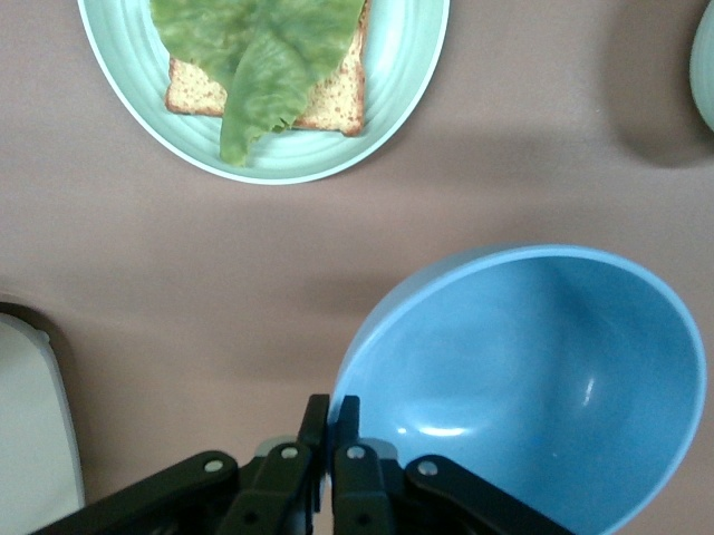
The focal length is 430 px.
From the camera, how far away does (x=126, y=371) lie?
33.5 centimetres

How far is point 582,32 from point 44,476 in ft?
1.516

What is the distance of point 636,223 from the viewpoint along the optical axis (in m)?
0.296

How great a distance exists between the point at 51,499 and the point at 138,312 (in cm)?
15.0

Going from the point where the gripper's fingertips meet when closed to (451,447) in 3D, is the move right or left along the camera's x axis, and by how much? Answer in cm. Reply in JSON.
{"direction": "right", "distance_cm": 5.2}

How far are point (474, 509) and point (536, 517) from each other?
0.013 metres

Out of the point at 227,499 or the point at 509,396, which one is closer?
the point at 227,499

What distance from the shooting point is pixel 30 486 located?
11.47 inches

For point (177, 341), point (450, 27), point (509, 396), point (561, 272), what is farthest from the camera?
point (177, 341)

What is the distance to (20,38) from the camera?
10.21 inches

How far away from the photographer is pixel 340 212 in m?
0.294

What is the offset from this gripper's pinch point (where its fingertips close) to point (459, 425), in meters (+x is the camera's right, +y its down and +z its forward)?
(0.056, 0.009, 0.035)

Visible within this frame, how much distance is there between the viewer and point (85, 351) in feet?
1.080

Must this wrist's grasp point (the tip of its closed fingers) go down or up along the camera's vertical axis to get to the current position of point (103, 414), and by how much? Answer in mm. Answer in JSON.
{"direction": "down", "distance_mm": 53}

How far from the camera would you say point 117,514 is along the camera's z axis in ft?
0.304

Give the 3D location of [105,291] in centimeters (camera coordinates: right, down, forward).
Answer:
(-18.6, 1.4, 31.3)

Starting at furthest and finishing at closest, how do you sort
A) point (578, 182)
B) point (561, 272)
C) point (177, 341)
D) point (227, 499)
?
point (177, 341) → point (578, 182) → point (561, 272) → point (227, 499)

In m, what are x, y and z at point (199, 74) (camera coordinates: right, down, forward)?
(-0.092, -0.113, 0.245)

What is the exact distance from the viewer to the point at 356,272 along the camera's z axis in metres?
0.308

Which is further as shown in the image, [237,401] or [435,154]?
[237,401]

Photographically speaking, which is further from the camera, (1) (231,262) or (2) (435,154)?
(1) (231,262)

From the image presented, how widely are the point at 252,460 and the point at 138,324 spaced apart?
24.2 centimetres

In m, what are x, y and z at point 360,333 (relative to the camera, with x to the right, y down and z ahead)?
(0.000, 0.020, 0.140)

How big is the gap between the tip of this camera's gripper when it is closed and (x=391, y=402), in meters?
0.036

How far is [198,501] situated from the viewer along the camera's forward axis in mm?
102

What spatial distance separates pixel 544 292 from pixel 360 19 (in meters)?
0.175

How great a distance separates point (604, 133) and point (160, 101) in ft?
0.914
